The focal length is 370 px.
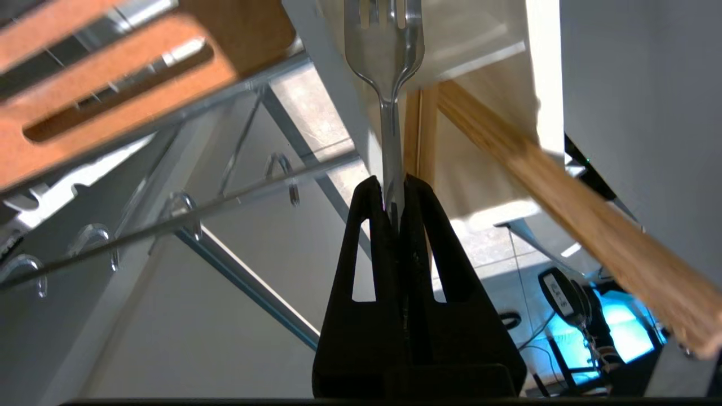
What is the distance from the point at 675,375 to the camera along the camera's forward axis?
0.878ft

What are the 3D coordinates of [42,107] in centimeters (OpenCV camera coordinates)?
(-13.7, -4.4, 15.7)

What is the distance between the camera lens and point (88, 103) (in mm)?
159

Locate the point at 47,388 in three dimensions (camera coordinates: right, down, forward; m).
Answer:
(-0.225, 0.130, 0.263)

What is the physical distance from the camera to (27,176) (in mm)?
187

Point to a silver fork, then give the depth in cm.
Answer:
[385, 51], 12.3 cm

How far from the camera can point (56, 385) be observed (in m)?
0.265

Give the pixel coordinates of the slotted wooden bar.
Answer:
[113, 85]

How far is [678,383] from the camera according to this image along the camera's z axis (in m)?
0.261

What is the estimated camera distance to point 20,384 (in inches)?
10.50

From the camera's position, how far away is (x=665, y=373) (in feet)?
0.885

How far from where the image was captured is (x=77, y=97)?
155mm
